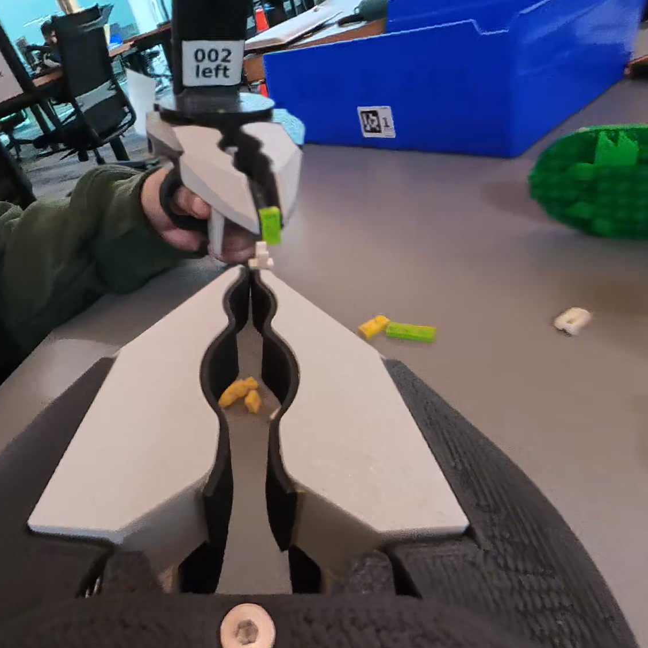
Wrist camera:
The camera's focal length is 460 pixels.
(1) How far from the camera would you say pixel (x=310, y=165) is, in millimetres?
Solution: 485 millimetres
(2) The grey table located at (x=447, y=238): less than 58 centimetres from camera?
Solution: yes
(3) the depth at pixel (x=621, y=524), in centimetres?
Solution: 16.5 centimetres
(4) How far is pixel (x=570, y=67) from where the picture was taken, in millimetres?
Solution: 389 millimetres
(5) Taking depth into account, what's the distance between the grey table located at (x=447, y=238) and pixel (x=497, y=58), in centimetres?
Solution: 13.6 centimetres
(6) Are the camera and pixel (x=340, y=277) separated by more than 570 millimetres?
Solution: no
